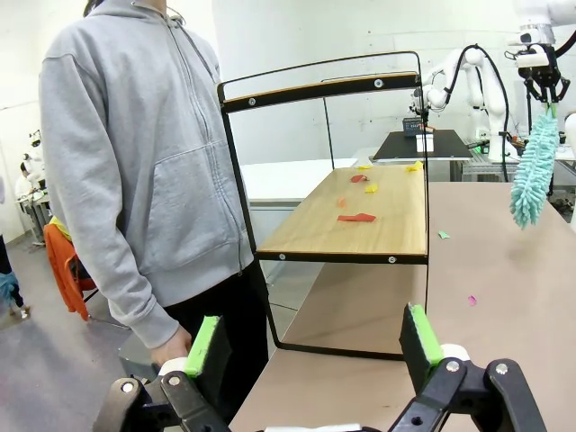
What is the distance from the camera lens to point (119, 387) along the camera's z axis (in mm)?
91

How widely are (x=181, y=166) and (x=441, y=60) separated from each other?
3.428 m

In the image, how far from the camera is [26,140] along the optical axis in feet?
12.881

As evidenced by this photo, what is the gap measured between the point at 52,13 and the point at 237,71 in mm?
4540

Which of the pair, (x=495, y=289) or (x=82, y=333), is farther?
(x=82, y=333)

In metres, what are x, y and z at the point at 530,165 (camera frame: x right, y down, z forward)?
(0.469, -0.108, 0.504)

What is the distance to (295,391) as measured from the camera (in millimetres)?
369

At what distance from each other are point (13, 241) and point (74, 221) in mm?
5257

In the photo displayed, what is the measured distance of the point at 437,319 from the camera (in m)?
0.440

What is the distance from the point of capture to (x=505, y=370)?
0.264ft

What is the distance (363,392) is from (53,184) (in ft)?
1.745

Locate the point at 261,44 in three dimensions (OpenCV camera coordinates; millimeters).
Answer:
(-217, -1404, 2333)

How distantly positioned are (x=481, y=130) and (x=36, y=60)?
20.899 ft

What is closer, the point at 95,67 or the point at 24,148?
the point at 95,67

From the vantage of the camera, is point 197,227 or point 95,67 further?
point 197,227

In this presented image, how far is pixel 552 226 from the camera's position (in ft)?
2.006

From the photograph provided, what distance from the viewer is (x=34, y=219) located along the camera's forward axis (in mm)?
3399

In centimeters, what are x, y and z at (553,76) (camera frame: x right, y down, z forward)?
(56.7, -30.8, 47.8)

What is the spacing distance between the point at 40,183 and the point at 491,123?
4.779 m

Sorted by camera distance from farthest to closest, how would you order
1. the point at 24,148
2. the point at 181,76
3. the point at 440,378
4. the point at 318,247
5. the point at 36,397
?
the point at 24,148 → the point at 36,397 → the point at 181,76 → the point at 318,247 → the point at 440,378

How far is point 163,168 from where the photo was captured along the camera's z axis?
1.687 ft

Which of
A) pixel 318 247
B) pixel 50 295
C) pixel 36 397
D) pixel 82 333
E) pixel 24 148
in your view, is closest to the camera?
pixel 318 247

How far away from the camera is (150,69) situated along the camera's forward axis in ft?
1.567
